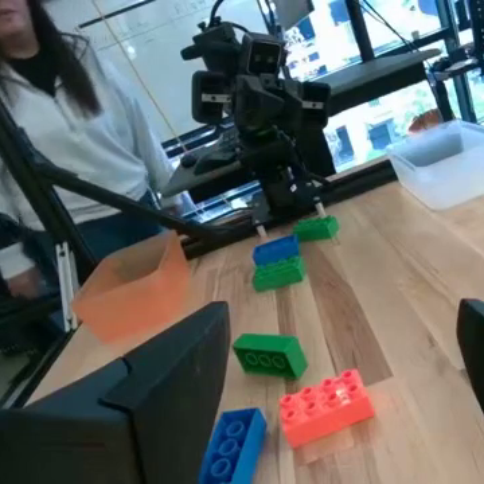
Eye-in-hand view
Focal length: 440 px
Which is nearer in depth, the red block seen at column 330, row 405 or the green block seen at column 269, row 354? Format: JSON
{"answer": "red block"}
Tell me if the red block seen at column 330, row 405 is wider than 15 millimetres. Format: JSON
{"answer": true}
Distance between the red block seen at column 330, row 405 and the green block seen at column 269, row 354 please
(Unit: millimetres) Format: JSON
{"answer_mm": 88}
